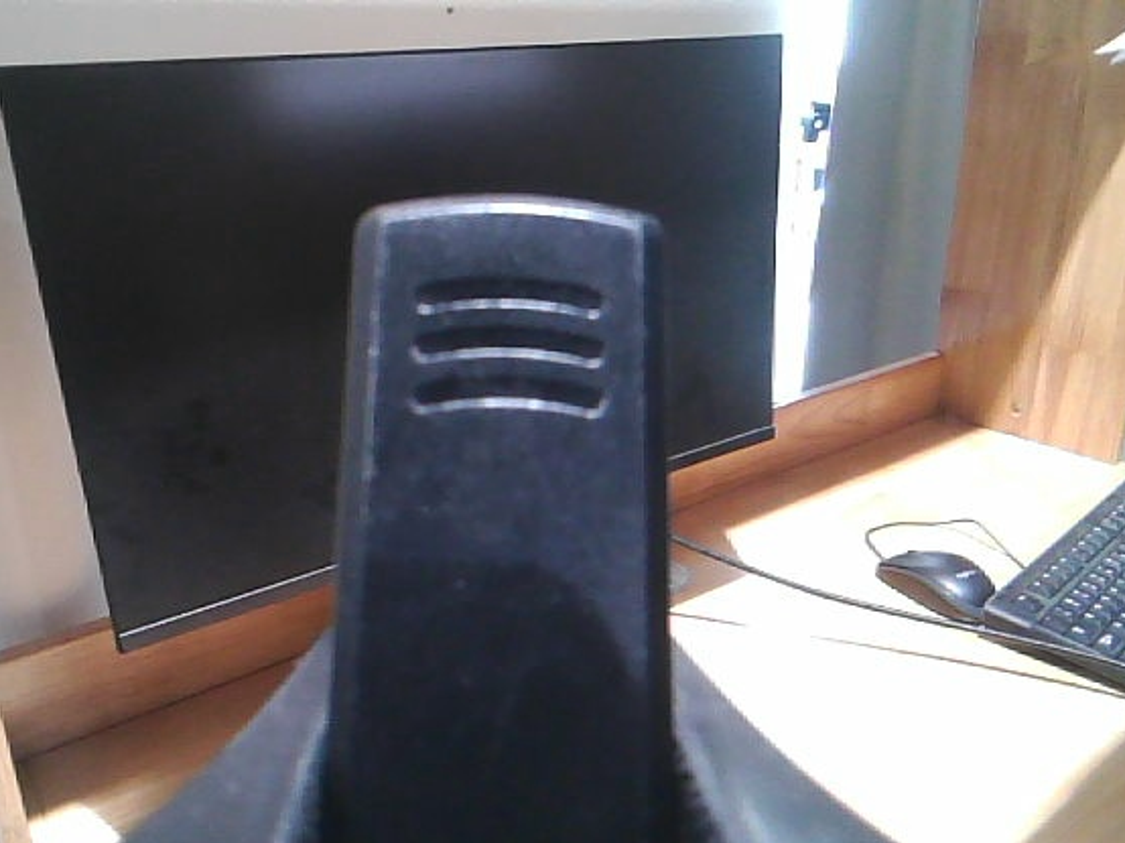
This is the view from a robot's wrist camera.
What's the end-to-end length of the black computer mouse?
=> 83 millimetres
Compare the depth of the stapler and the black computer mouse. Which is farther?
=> the black computer mouse
